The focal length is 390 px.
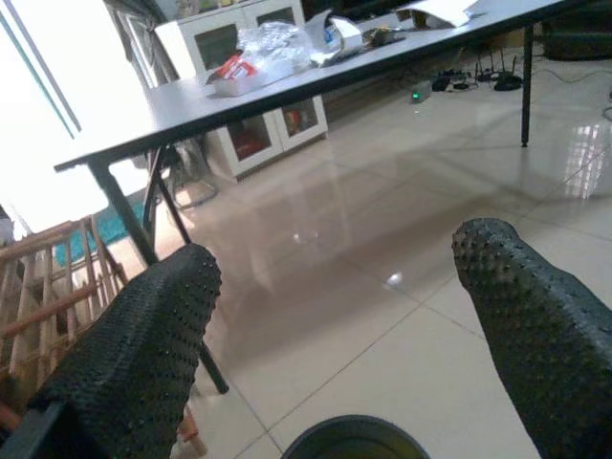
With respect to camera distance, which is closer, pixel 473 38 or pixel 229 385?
pixel 473 38

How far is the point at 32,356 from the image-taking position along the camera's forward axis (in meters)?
0.63

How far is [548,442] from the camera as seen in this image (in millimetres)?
72

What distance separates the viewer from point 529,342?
7.1cm

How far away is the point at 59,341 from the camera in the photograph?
63.8cm

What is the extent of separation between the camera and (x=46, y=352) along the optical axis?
631 millimetres

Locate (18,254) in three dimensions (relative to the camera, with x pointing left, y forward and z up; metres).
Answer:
(0.686, 0.925, -0.053)

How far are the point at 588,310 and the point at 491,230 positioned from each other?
0.03 meters

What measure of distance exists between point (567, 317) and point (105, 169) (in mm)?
735

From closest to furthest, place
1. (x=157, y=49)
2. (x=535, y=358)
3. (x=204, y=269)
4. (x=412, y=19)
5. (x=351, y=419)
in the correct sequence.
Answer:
(x=535, y=358)
(x=204, y=269)
(x=351, y=419)
(x=412, y=19)
(x=157, y=49)

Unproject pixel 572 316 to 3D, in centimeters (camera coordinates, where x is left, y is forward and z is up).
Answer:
(-4.3, 6.4, -1.4)

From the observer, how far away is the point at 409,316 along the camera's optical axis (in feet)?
3.50

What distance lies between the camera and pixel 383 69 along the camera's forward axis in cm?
74.6

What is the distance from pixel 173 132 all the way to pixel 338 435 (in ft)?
1.87

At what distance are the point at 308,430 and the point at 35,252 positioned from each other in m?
0.78

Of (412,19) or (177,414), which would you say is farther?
(412,19)

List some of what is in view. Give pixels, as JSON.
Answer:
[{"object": "white cabinet", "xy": [227, 19]}]

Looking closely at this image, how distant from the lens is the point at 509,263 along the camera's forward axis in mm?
82
